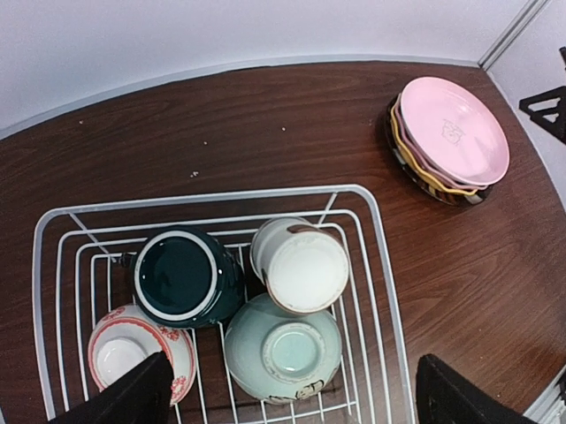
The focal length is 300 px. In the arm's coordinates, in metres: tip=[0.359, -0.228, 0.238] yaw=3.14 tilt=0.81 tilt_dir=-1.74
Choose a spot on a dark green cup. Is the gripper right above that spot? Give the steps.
Dark green cup: pixel (187, 277)
Where the gripper would land: (262, 350)
Error right in the image: about -0.059 m
Error up in the image: about 0.053 m
Image right, in the arm's axes = (cos(yaw), sin(yaw)) = (cos(3.14), sin(3.14)) = (-1.000, 0.002)
Image up, in the arm's axes = (-sin(yaw), cos(yaw)) = (-0.002, -1.000)
Move = error right * image right + error up * image up = -0.059 * (-1.000, 0.002) + 0.053 * (-0.002, -1.000) = (0.059, -0.053) m
Target = tip + move = (0.359, -0.228) + (0.059, -0.053) = (0.418, -0.281) m
Length of the move = sqrt(0.059^2 + (-0.053)^2) = 0.079 m
Lined up (within 0.02 m)? 0.079 >= 0.02, so no
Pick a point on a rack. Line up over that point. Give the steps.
Rack: pixel (67, 311)
Where the gripper would land: (262, 350)
Error right in the image: about -0.231 m
Error up in the image: about 0.015 m
Image right, in the arm's axes = (cos(yaw), sin(yaw)) = (cos(3.14), sin(3.14)) = (-1.000, 0.002)
Image up, in the arm's axes = (-sin(yaw), cos(yaw)) = (-0.002, -1.000)
Move = error right * image right + error up * image up = -0.231 * (-1.000, 0.002) + 0.015 * (-0.002, -1.000) = (0.231, -0.015) m
Target = tip + move = (0.359, -0.228) + (0.231, -0.015) = (0.590, -0.243) m
Length of the move = sqrt(0.231^2 + (-0.015)^2) = 0.231 m
Lined up before the move (within 0.02 m)? 0.231 >= 0.02, so no
